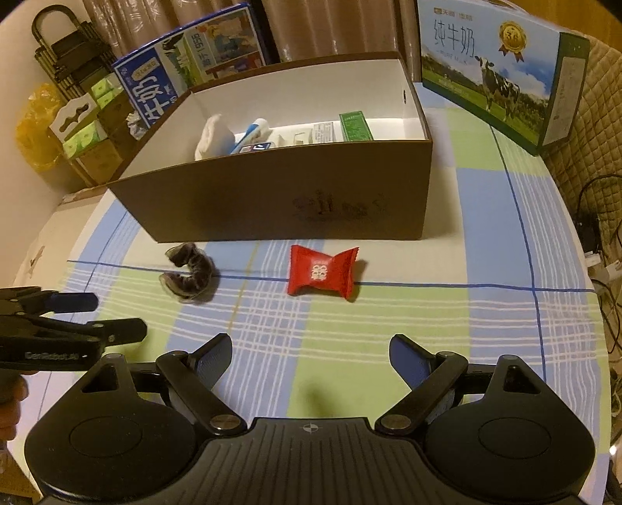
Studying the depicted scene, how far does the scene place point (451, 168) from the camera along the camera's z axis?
32.4 centimetres

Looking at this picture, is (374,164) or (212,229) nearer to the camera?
(374,164)

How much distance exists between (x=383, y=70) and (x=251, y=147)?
220 millimetres

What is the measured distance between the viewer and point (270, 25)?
1034 mm

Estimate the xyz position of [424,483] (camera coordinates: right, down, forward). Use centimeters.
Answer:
(2.0, 3.8, 3.8)

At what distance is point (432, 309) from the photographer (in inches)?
9.43

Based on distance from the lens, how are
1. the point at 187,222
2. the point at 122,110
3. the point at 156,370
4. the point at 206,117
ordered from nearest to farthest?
the point at 156,370 < the point at 187,222 < the point at 206,117 < the point at 122,110

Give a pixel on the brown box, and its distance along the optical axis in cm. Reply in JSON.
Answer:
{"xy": [287, 202], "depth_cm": 26.3}

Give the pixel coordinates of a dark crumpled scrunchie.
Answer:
[189,277]

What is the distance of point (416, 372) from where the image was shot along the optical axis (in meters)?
0.098

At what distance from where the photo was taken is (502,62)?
10.18 inches

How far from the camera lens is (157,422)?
0.052 m

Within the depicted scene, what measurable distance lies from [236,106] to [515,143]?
0.451 m

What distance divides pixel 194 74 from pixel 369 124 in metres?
0.346

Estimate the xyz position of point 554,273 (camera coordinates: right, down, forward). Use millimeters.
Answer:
(252, 4, 222)

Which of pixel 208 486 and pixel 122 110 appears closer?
pixel 208 486

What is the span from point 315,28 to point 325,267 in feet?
4.515

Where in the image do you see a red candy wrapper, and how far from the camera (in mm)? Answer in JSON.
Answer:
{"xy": [322, 272], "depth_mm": 260}

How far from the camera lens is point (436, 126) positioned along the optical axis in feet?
1.243

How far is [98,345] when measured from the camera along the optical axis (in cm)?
13.9
